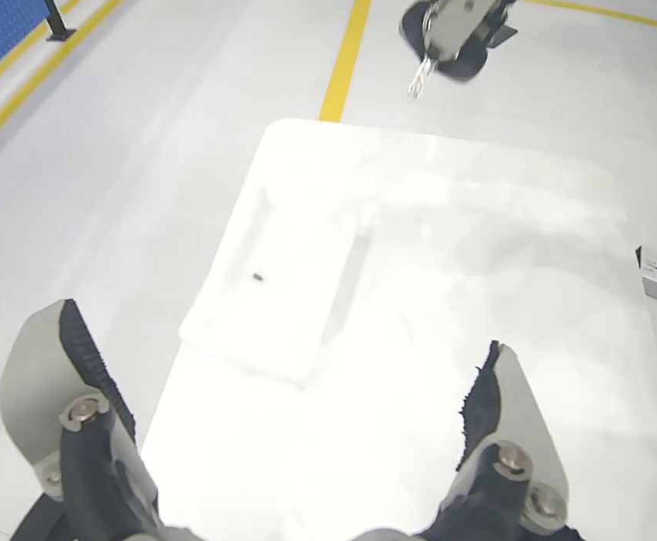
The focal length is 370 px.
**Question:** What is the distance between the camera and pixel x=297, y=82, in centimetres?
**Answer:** 193.9cm.

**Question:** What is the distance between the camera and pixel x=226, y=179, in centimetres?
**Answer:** 152.2cm.

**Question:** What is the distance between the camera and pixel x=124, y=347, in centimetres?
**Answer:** 107.4cm.

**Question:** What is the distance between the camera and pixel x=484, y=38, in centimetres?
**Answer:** 24.3cm.

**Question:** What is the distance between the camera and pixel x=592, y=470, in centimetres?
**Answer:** 40.3cm.

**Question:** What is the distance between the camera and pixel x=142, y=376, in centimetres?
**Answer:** 102.7cm.

